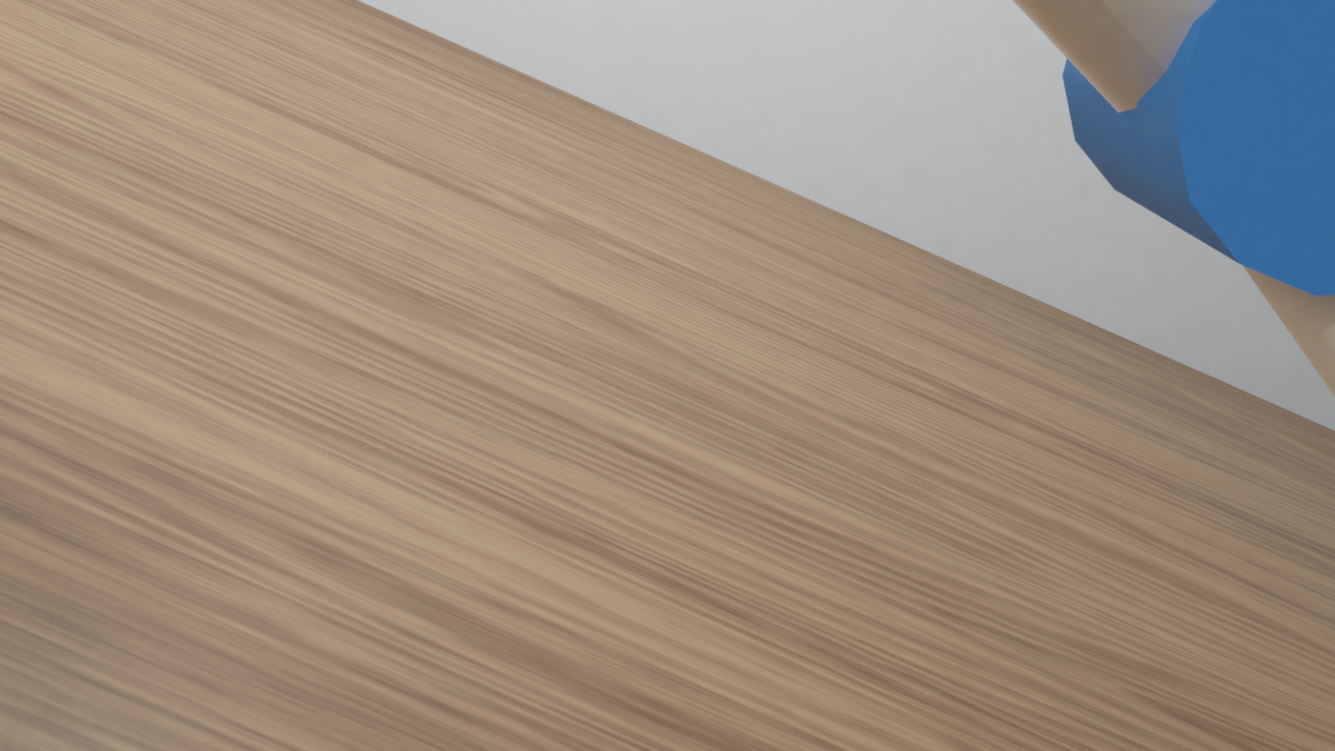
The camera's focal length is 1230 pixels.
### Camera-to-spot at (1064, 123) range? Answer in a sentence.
The camera sees the spot at (1064, 123) at a depth of 200.7 cm.

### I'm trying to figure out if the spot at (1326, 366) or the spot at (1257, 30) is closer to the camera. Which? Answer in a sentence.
Between the spot at (1257, 30) and the spot at (1326, 366), the nearer to the camera turns out to be the spot at (1257, 30).

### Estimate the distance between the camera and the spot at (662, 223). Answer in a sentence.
From the look of it, the spot at (662, 223) is 145.7 cm from the camera.

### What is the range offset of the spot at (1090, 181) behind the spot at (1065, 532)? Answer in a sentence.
The spot at (1090, 181) is more remote from the camera than the spot at (1065, 532) by 102.2 cm.

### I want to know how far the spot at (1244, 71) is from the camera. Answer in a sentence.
The distance between the lens and the spot at (1244, 71) is 19.5 cm.

